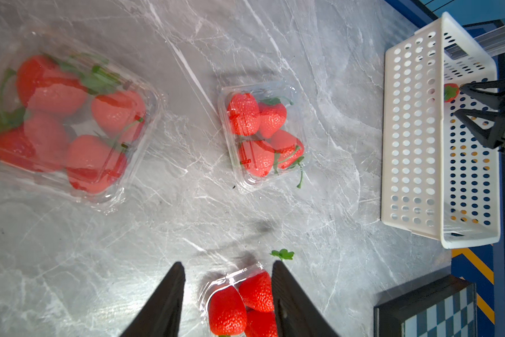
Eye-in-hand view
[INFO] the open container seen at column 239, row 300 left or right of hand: right
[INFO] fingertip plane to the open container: 58 mm
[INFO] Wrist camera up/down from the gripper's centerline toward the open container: down
